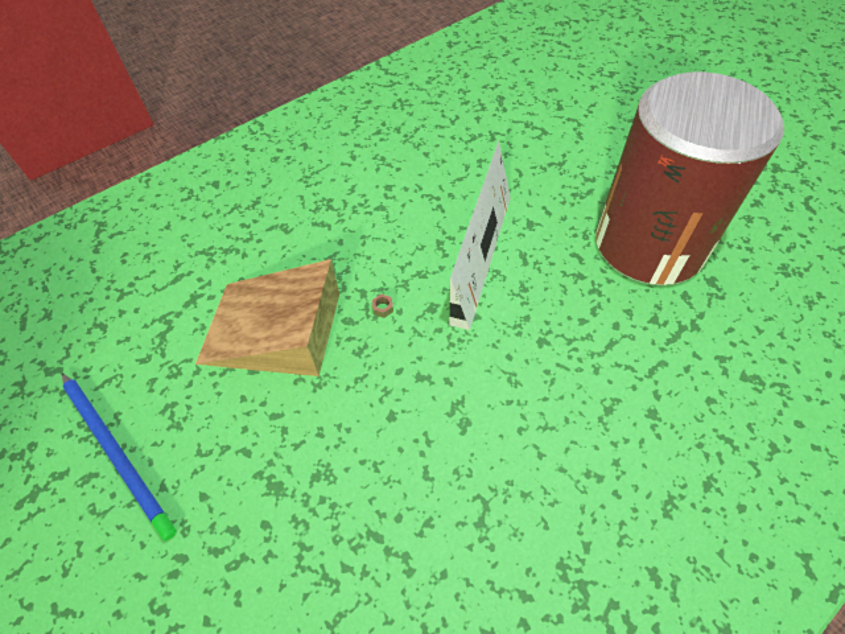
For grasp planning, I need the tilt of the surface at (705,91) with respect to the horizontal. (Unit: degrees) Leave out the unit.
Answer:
0
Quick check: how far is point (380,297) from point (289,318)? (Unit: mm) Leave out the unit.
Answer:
62
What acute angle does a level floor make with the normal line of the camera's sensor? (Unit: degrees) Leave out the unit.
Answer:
56
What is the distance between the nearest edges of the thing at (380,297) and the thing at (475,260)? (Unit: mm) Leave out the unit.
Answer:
37
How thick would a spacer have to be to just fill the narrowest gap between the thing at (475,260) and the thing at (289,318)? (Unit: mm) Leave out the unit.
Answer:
75
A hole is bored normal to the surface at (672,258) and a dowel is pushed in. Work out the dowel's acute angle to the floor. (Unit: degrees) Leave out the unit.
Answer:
0
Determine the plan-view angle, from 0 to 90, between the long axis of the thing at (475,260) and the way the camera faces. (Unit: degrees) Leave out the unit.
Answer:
19
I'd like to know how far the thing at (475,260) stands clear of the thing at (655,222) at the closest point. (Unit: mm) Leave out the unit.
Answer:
65
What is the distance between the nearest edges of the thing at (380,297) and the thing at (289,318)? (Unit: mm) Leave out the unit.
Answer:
24
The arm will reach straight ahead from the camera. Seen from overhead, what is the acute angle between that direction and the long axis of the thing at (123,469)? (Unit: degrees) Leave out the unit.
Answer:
41
